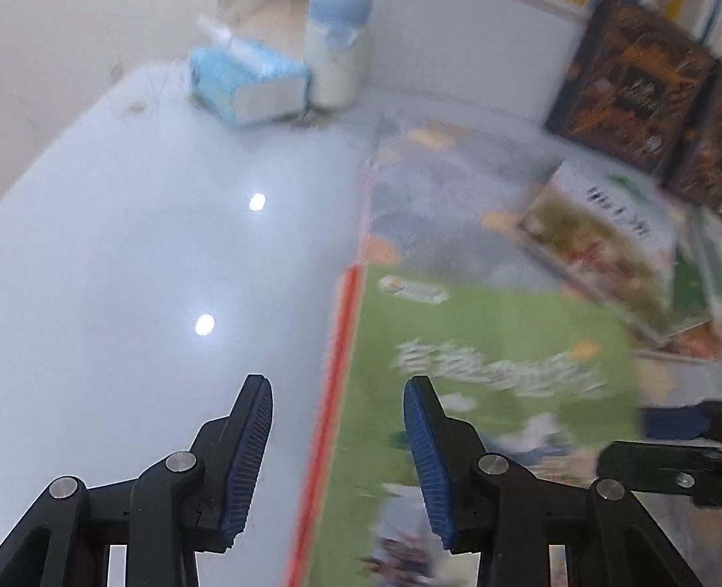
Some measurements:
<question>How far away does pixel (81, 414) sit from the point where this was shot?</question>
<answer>Maybe 18.5 centimetres.</answer>
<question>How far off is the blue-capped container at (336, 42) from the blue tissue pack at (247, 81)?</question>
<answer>Just about 9.6 centimetres.</answer>
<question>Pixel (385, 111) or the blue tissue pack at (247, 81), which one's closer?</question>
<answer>The blue tissue pack at (247, 81) is nearer.</answer>
